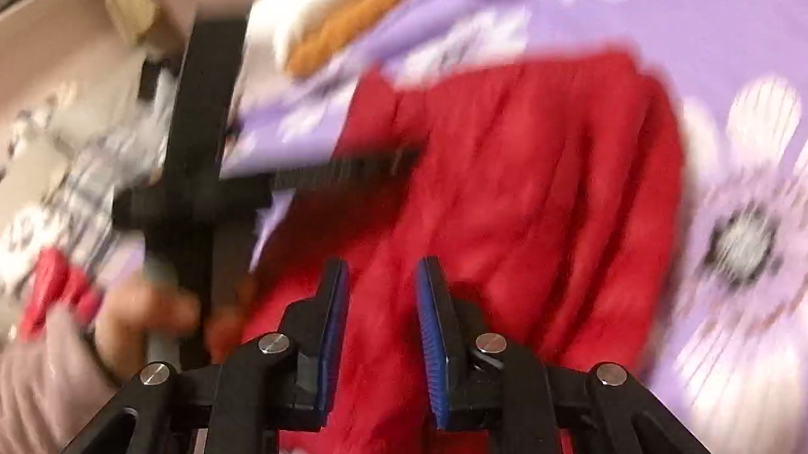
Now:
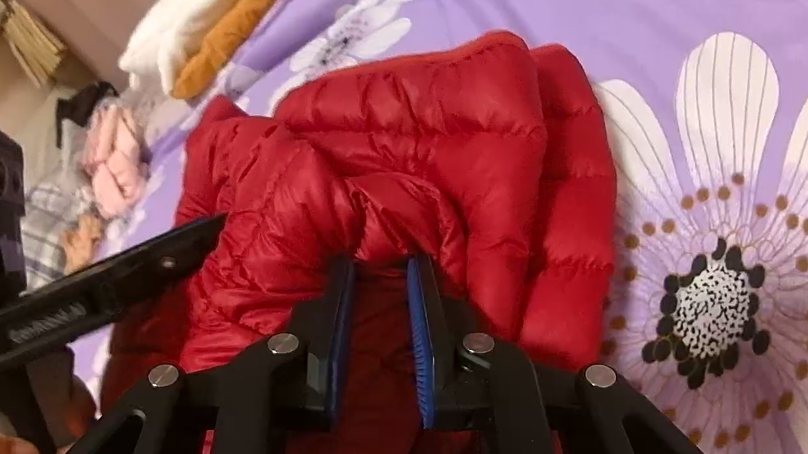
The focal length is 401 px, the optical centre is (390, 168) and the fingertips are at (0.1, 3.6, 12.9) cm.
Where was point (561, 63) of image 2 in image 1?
[652, 78]
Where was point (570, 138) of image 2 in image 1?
[650, 133]
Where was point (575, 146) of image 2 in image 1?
[653, 139]
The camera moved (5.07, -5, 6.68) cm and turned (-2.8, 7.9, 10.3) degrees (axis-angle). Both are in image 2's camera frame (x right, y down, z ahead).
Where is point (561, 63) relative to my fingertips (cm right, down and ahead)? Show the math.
Same point in image 1: (652, 78)
Lens distortion: too large to triangulate
Estimated depth ~ 16.9 cm
Right of the camera ~ 7.9 cm
Down from the camera ~ -4.9 cm
Offset = (right, down, depth) - fingertips = (7.9, -4.9, 16.9) - (0.1, 3.6, 12.9) = (7.8, -8.5, 4.0) cm
Between the fingers? no
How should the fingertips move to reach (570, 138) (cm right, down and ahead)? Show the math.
Same point in image 1: (650, 133)
Lens distortion: too large to triangulate
Estimated depth ~ 14.8 cm
Right of the camera ~ 7.2 cm
Down from the camera ~ -1.2 cm
Offset = (right, down, depth) - fingertips = (7.2, -1.2, 14.8) - (0.1, 3.6, 12.9) = (7.1, -4.8, 1.9) cm
Between the fingers? no
